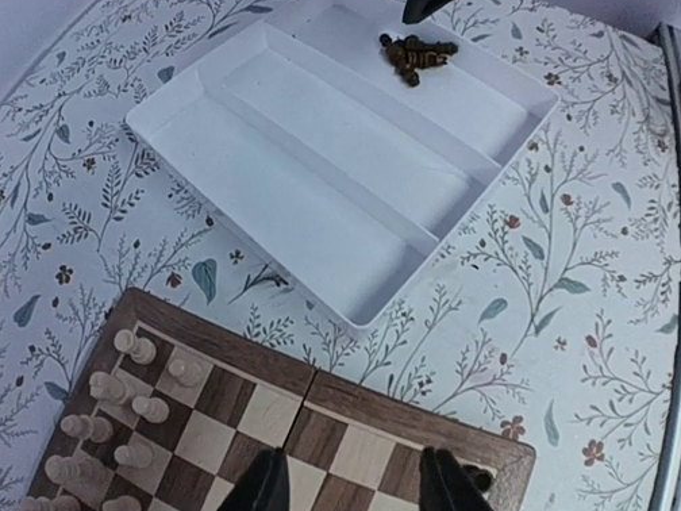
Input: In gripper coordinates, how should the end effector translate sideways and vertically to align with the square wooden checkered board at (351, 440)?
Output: Left 1 millimeter, down 124 millimeters.
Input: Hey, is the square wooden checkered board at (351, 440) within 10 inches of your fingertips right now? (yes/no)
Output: Yes.
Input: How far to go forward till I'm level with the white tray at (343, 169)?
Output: Approximately 283 millimeters.
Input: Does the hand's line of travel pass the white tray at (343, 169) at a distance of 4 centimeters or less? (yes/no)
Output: Yes.
